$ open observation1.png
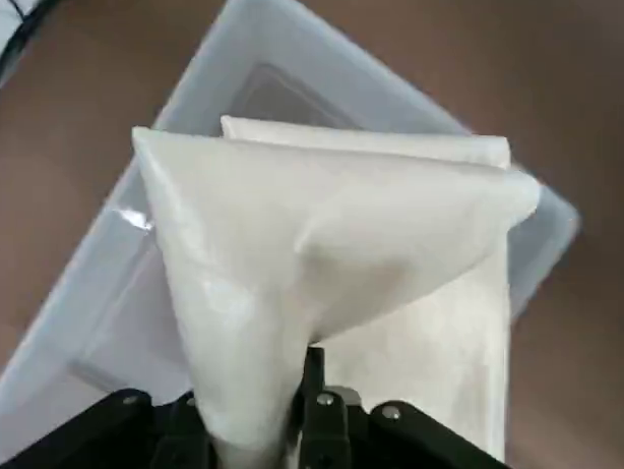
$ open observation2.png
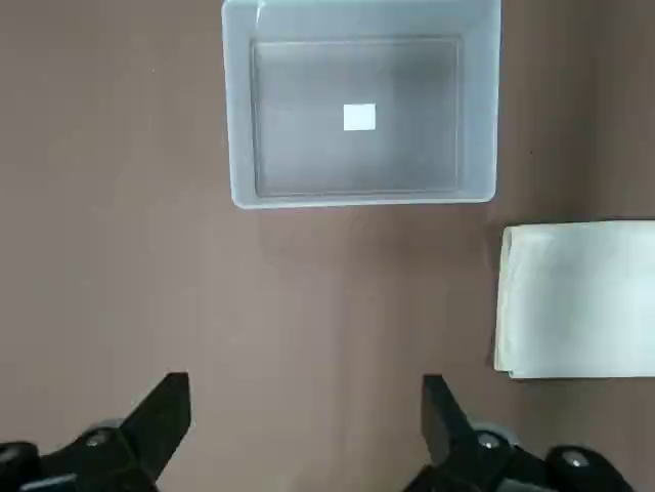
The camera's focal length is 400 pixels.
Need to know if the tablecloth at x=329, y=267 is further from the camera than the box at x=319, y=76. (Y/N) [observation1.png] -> N.
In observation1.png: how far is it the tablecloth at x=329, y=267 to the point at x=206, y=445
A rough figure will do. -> ~3 in.
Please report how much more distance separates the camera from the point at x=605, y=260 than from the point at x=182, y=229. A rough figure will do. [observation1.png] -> ~9 in.
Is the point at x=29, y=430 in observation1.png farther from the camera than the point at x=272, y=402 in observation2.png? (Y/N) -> N.
